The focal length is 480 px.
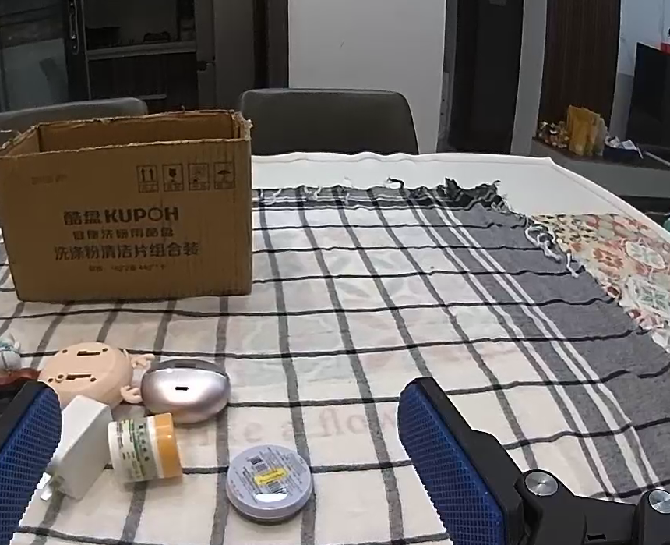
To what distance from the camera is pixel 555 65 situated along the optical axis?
254.5 centimetres

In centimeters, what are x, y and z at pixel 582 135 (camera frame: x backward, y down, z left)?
(-246.7, -75.7, -148.5)

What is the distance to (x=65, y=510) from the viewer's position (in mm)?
228

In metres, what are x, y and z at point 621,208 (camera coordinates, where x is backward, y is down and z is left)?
(-0.770, -0.108, -0.538)

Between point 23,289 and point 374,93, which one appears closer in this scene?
point 23,289

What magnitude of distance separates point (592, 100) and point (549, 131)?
0.505 meters

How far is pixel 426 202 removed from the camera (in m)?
0.699

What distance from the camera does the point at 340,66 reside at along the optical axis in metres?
1.589

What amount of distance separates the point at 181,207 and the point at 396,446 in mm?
255

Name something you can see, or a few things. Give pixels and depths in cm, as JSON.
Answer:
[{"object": "pill bottle", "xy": [144, 449], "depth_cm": 24.4}, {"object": "round tin", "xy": [269, 483], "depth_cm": 25.5}, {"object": "open cardboard box", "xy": [132, 217], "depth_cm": 37.8}, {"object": "silver oval case", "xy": [186, 390], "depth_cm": 30.0}, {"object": "white charger", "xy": [81, 445], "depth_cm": 23.4}]

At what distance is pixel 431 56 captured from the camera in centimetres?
164.7

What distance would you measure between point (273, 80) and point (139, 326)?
4.486ft

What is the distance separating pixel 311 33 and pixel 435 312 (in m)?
1.362

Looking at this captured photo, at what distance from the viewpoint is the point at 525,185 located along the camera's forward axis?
0.813m

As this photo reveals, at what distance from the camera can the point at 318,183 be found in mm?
735

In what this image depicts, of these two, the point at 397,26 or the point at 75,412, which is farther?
the point at 397,26

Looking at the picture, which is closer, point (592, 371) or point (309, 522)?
point (309, 522)

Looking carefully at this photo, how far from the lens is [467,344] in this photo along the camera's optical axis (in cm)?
41.4
